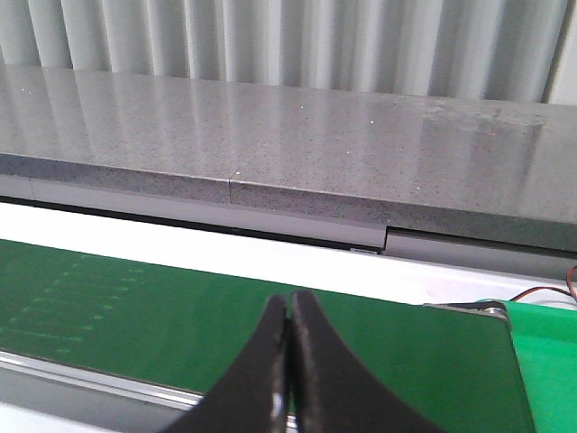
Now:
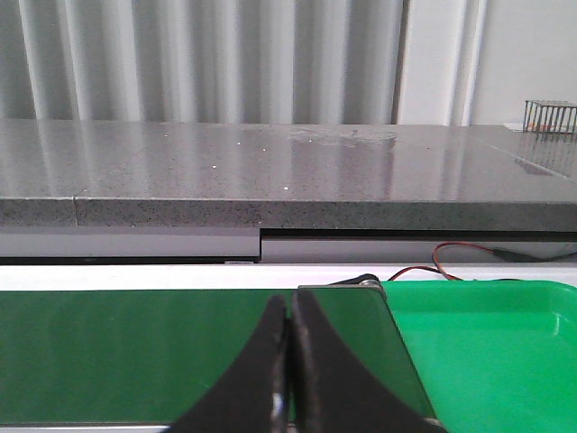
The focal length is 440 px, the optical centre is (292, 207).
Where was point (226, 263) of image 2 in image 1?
[352, 251]
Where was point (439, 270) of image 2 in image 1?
[571, 293]
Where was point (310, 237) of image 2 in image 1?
[436, 239]
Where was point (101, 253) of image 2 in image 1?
[246, 227]
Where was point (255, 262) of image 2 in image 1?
[379, 253]
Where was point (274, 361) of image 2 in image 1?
on the gripper
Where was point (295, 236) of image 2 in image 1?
[421, 236]
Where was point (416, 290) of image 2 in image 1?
[542, 316]
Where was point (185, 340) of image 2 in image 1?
hidden
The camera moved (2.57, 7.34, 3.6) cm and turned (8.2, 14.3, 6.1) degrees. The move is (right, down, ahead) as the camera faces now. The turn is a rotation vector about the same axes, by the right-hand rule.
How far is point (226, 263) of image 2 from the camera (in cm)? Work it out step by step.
In image 1: (352, 251)
Lens distortion: small
Without the rotation = (352, 251) rotated by (-8.2, -14.3, -6.1) degrees = (250, 315)
Shift in y = 315 − 263 = 52 px
Pixels from centre = 315 − 207 = 108 px
Depth = (focal length × move down − pixels from centre × move ahead) ÷ shift = (440 × 7.34 − 108 × 3.6) ÷ 52 = (3229.6 − 388.8) ÷ 52 = 2840.8 ÷ 52 = 54.6 cm
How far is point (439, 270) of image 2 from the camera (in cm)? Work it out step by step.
In image 1: (571, 293)
Lens distortion: small
Without the rotation = (571, 293) rotated by (-8.2, -14.3, -6.1) degrees = (451, 324)
Shift in y = 324 − 270 = 54 px
Pixels from centre = 324 − 207 = 117 px
Depth = (focal length × move down − pixels from centre × move ahead) ÷ shift = (440 × 7.34 − 117 × 3.6) ÷ 54 = (3229.6 − 421.2) ÷ 54 = 2808.4 ÷ 54 = 52.0 cm
